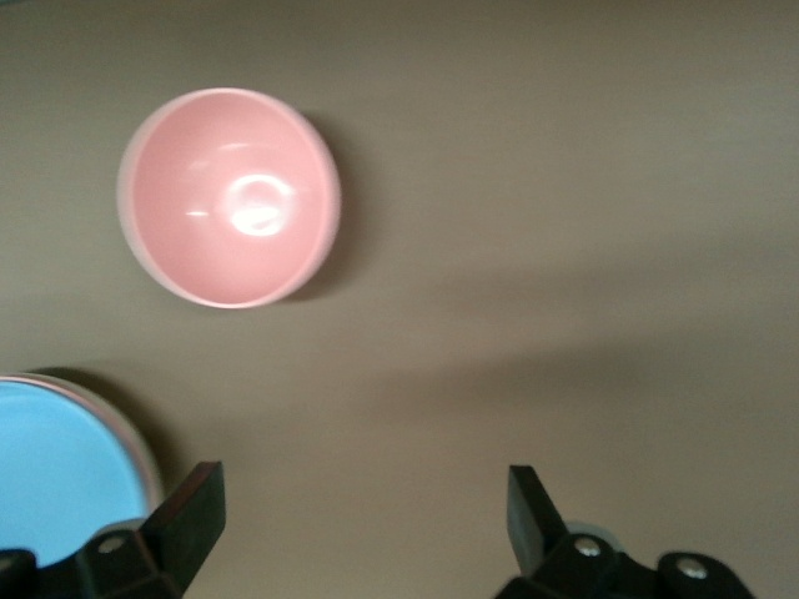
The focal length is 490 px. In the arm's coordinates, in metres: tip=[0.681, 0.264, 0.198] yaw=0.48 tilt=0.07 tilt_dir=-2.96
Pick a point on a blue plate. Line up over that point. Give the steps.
Blue plate: pixel (50, 468)
Going straight down, the gripper lands at: (404, 356)
Gap right in the image ≈ -0.280 m
Gap up in the image ≈ -0.088 m
Image right, in the arm's axes = (cos(yaw), sin(yaw)) = (cos(0.48), sin(0.48)) = (0.887, 0.462)
Image up, in the arm's axes = (-sin(yaw), cos(yaw)) = (-0.462, 0.887)
Move = gap right · image right + gap up · image up = -0.280 · (0.887, 0.462) + (-0.088) · (-0.462, 0.887) = (-0.208, -0.207) m
Goal = tip + move = (0.681, 0.264) + (-0.208, -0.207) = (0.473, 0.057) m
Length of the move = √((-0.208)² + (-0.207)²) = 0.293 m
Lined up before moving (within 0.02 m)? 0.293 ≥ 0.02, so no
